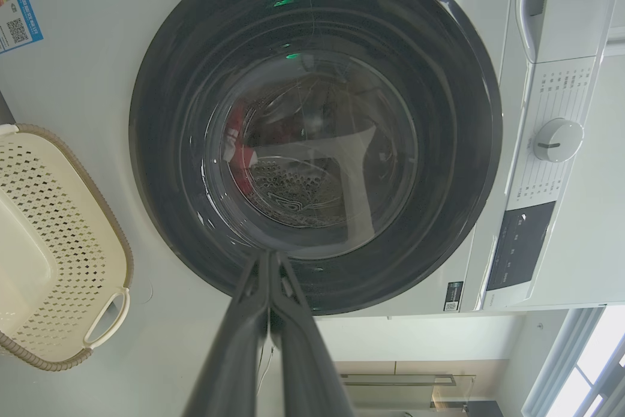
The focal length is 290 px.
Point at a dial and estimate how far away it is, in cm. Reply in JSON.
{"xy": [558, 139], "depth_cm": 31.4}
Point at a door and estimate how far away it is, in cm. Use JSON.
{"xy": [465, 198], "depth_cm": 33.1}
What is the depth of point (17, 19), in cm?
31.7
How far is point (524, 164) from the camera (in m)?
0.341
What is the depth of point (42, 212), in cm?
41.9
